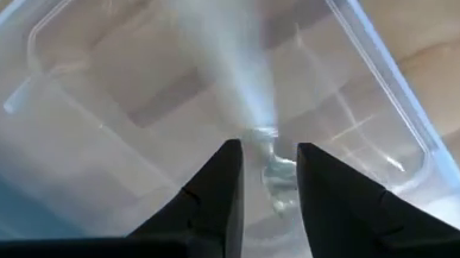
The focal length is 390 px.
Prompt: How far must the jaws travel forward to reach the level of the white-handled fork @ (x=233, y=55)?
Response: Estimated 52 mm.

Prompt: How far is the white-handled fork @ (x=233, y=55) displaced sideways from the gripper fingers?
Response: Should be 14 mm left.

